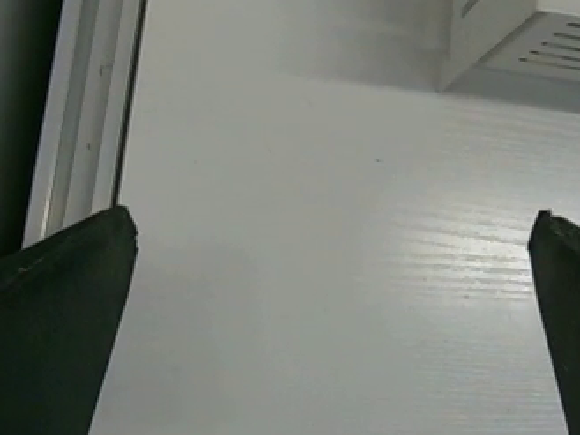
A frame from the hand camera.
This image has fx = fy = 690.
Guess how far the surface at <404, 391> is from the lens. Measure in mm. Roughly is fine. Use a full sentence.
The distance between the lens and the surface at <404, 391> is 350 mm.

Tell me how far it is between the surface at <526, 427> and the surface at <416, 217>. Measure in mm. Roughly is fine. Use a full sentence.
The direct distance between the surface at <526, 427> and the surface at <416, 217> works out to 119 mm.

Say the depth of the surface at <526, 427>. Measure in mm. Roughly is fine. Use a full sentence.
The distance from the camera to the surface at <526, 427> is 351 mm.

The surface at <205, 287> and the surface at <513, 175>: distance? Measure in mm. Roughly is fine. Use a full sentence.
Taking depth into account, the surface at <205, 287> and the surface at <513, 175> are 170 mm apart.

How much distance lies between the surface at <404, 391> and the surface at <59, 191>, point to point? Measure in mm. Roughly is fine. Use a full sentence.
The direct distance between the surface at <404, 391> and the surface at <59, 191> works out to 200 mm.

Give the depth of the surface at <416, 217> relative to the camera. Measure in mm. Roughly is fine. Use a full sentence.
From where the picture was taken, the surface at <416, 217> is about 355 mm away.

